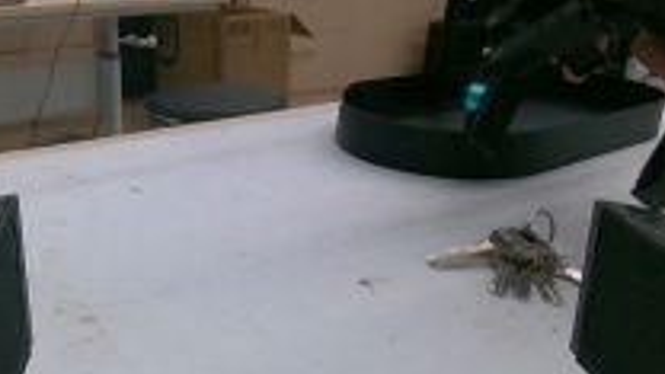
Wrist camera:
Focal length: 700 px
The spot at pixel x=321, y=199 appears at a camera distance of 16.1 inches.
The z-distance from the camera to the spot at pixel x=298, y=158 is 19.2 inches.
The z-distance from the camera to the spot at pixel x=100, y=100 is 71.2 inches.
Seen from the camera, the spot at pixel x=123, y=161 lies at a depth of 18.0 inches.
